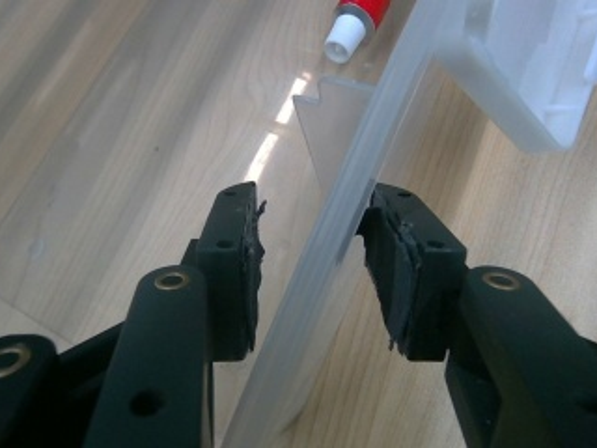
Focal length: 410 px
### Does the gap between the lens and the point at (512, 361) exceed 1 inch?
Yes.

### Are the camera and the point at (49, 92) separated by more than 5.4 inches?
Yes.

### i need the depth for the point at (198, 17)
The camera sees the point at (198, 17) at a depth of 8.7 inches.

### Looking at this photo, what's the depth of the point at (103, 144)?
The photo places the point at (103, 144) at a depth of 8.1 inches.

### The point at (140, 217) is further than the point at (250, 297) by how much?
The difference in camera distance, the point at (140, 217) minus the point at (250, 297), is 4.0 inches.

